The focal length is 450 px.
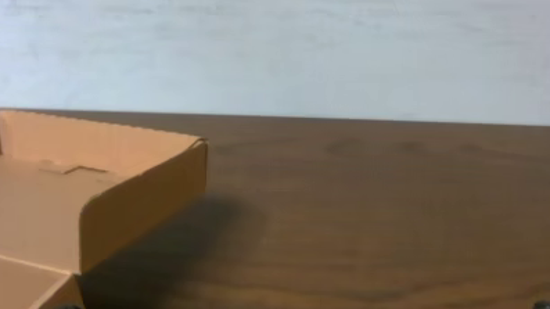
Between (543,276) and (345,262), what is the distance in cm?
15.5

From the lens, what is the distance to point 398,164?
19.80 inches

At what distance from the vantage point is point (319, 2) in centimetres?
55.4

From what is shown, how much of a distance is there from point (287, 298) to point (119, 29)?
441 mm

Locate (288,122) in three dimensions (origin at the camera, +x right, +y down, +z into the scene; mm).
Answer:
(20, -42, 608)

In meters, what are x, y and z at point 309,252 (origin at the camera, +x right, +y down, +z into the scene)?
(0.030, 0.082, 0.373)

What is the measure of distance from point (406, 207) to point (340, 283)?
0.126 metres

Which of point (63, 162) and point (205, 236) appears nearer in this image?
point (63, 162)

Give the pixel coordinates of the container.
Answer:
[27, 204]

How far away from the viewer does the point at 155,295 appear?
0.335 metres

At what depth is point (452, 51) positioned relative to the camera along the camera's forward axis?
1.829ft

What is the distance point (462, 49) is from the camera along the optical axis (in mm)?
554

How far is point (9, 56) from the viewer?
2.121 feet

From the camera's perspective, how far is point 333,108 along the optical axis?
2.009 feet

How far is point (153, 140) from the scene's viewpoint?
34.1cm

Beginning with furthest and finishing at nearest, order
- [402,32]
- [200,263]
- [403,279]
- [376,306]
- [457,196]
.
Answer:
[402,32], [457,196], [200,263], [403,279], [376,306]

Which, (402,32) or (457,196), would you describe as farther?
(402,32)

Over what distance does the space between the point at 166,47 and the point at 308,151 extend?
239mm
